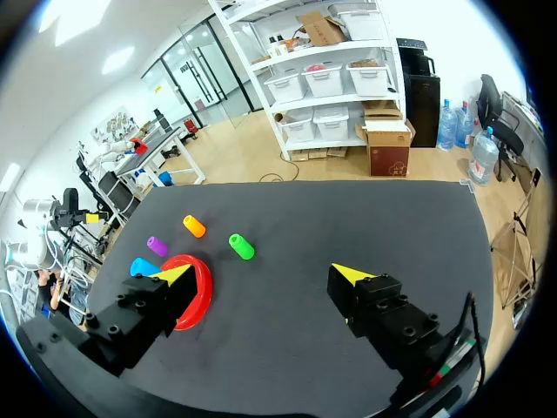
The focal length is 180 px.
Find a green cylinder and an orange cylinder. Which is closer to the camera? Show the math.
Green cylinder: pixel (242, 247), depth ≈ 31.9 cm
Orange cylinder: pixel (192, 224), depth ≈ 41.0 cm
Compare the depths: 31.9 < 41.0
Closer to the camera: green cylinder
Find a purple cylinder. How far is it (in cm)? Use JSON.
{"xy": [155, 244], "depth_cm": 40.8}
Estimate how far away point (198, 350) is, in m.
0.232
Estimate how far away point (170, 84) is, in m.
3.580
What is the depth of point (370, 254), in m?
0.253
